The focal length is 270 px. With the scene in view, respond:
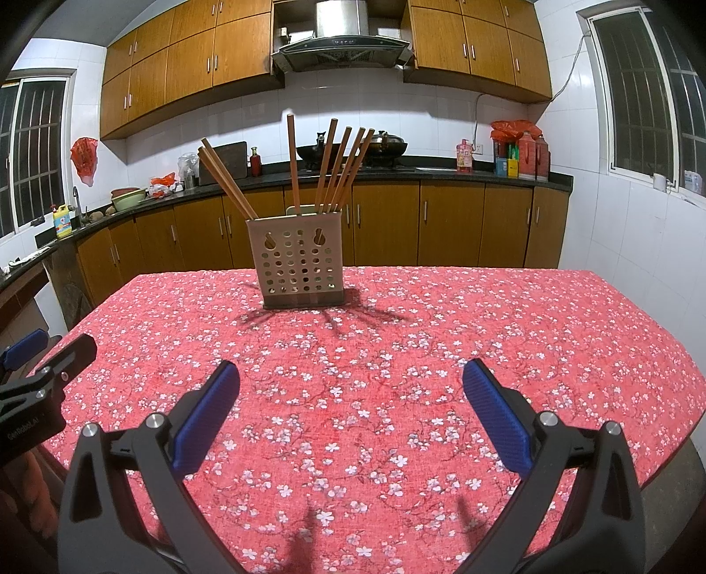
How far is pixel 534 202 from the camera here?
1.43 m

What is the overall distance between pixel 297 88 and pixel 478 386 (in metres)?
2.19

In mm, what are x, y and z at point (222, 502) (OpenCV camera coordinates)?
(-101, 167, 144)

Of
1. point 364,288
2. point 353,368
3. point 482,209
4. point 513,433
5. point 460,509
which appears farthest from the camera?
point 482,209

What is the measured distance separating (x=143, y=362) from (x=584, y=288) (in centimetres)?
82.2

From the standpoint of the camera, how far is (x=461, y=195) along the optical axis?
1431 millimetres

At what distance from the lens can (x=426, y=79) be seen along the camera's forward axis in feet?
4.85

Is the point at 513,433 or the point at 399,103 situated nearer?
the point at 513,433

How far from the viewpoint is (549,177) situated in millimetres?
1558

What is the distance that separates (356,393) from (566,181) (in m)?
2.10

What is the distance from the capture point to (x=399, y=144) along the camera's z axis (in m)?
1.49

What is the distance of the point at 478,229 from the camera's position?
1.52 meters

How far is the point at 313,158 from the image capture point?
152.6 centimetres

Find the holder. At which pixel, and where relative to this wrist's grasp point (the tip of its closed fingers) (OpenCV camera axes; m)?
(298, 261), offset (-0.077, -0.075, 0.251)

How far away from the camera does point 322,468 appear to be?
183 mm

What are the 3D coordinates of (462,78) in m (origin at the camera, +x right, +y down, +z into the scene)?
(0.769, -1.452, 1.348)

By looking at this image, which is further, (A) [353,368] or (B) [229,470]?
(A) [353,368]

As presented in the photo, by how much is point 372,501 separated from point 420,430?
0.266 feet
